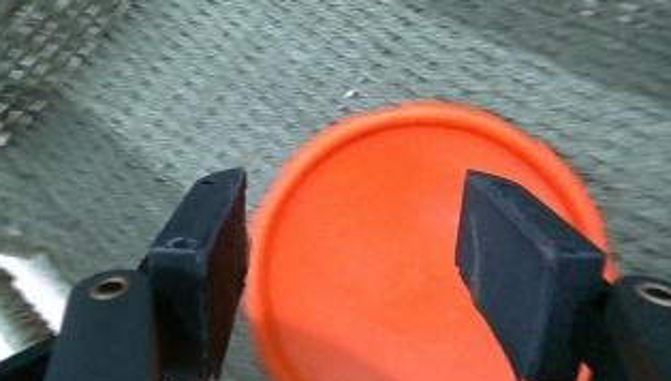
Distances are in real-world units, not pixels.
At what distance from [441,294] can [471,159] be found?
0.064 meters

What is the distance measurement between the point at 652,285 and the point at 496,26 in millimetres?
218

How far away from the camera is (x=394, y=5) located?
10.84 inches

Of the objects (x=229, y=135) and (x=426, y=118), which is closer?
(x=426, y=118)

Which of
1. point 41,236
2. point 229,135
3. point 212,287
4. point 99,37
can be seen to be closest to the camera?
point 212,287

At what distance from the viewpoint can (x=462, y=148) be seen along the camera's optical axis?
22.5cm

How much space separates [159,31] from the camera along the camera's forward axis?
0.311 m

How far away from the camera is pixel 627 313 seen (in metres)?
0.064

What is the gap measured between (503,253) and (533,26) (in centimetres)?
20.6

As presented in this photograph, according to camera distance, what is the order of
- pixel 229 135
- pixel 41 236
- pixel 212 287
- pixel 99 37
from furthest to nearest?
pixel 99 37
pixel 229 135
pixel 41 236
pixel 212 287

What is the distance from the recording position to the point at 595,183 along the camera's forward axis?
0.730ft

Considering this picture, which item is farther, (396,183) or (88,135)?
(88,135)

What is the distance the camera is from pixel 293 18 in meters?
0.290

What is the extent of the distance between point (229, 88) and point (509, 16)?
0.167 metres

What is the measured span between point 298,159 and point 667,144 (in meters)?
0.172

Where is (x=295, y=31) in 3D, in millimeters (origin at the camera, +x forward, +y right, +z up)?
(286, -25, 100)

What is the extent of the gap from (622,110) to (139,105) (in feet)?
0.902

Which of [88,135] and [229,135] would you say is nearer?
[229,135]

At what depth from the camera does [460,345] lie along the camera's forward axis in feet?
0.667

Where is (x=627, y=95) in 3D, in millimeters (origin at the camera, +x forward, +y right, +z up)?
(230, 140, 46)

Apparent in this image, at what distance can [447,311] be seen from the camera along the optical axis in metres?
0.209

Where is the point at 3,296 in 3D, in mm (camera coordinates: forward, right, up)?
(144, -107, -34)

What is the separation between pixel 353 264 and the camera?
22.2 centimetres
